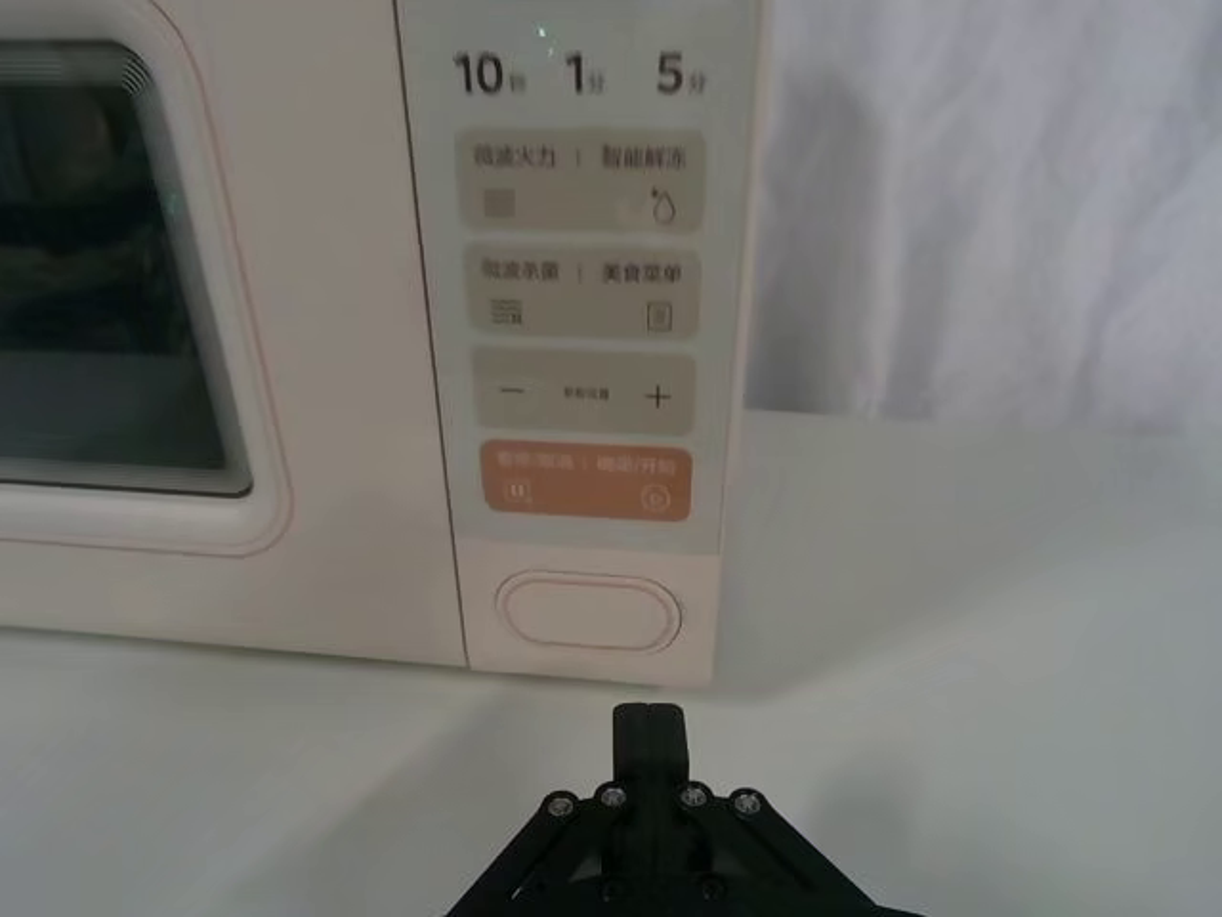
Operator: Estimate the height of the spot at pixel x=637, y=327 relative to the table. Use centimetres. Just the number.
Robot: 13.4
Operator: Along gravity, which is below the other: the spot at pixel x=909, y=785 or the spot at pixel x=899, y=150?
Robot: spot at pixel x=909, y=785
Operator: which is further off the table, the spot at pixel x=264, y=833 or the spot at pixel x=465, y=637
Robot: spot at pixel x=465, y=637
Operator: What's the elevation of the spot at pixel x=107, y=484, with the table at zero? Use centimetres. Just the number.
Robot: 7.1
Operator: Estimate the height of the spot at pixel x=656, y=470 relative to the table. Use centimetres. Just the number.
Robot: 9.4
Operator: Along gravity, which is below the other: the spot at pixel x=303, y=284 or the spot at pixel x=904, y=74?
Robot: spot at pixel x=303, y=284
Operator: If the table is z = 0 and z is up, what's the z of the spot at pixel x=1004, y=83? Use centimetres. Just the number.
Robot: 18.3
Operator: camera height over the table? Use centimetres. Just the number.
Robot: 19.5
